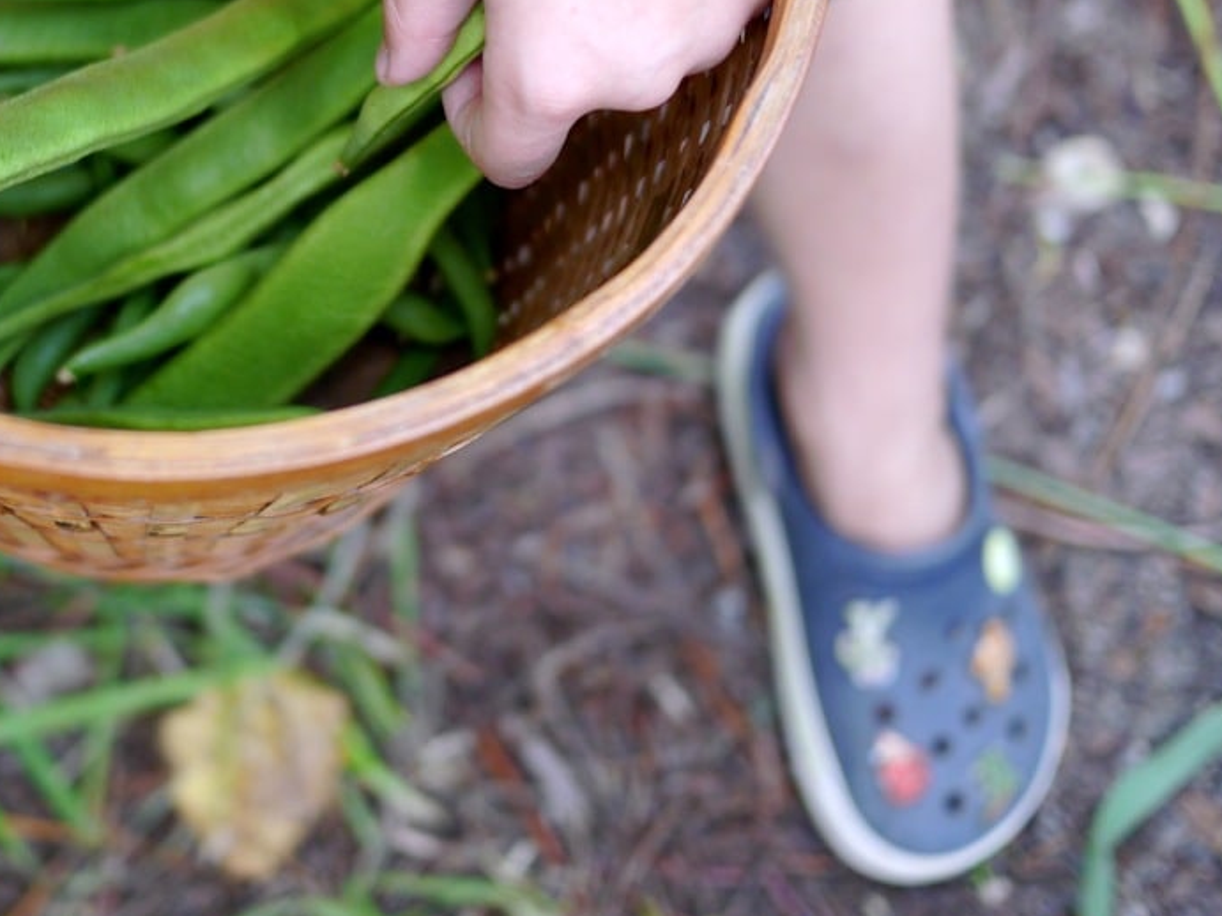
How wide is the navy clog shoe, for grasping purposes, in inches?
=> 3.0 inches
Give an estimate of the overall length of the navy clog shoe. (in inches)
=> 6.6 inches
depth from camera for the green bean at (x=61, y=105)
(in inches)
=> 19.6 inches
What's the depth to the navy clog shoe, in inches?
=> 25.7 inches
